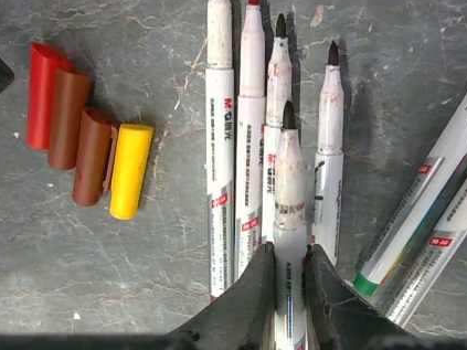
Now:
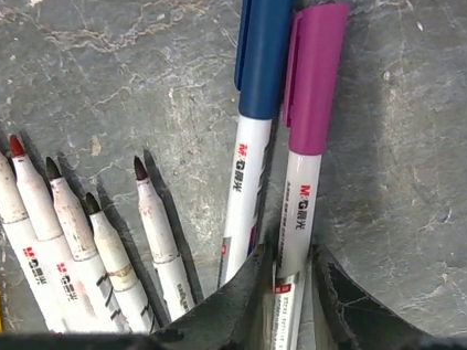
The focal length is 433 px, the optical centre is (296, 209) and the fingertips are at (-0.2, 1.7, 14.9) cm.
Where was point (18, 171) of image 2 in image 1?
[247, 19]
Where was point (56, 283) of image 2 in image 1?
[240, 143]
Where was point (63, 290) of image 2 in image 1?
[243, 153]
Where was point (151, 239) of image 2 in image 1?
[327, 127]
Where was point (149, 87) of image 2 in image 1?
out of view
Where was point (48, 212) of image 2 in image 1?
[259, 69]
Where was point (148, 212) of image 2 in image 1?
[335, 99]
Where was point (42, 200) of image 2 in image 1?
[259, 55]
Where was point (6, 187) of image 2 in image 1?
[225, 32]
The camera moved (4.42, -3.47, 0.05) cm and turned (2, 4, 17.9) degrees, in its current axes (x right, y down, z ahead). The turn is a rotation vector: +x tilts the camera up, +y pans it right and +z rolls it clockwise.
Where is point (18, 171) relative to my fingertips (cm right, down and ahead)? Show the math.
In image 1: (247, 19)
Lens distortion: small
Corrected for the turn = (247, 19) rotated by (-2, -4, -17.9) degrees = (163, 63)
Parallax in x = 163 − 18 = 145 px
Pixels from centre = 163 − 296 = -133 px
Depth = (focal length × move right − pixels from centre × move ahead) / parallax = (433 × 4.42 − (-133) × 0.05) / 145 = (1913.86 − (-6.65)) / 145 = 1920.51 / 145 = 13.2 cm
Right of the camera = (x − centre x) × depth / focal length = (18 − 296) × 13.2 / 433 = -8.5 cm
Down from the camera = (y − centre y) × depth / focal length = (171 − 209) × 13.2 / 433 = -1.2 cm
Offset = (right, down, depth) − fingertips = (-8.5, -1.2, 13.2) − (-0.2, 1.7, 14.9) = (-8.3, -2.9, -1.7) cm
Between the fingers? no
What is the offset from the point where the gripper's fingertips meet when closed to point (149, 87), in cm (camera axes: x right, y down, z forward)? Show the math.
In image 1: out of view, so can't triangulate
Depth ≈ 13.2 cm
Right of the camera = (x − centre x) × depth / focal length = (149 − 296) × 13.2 / 433 = -4.5 cm
Down from the camera = (y − centre y) × depth / focal length = (87 − 209) × 13.2 / 433 = -3.7 cm
Offset = (right, down, depth) − fingertips = (-4.5, -3.7, 13.2) − (-0.2, 1.7, 14.9) = (-4.3, -5.4, -1.7) cm
Between the fingers? no
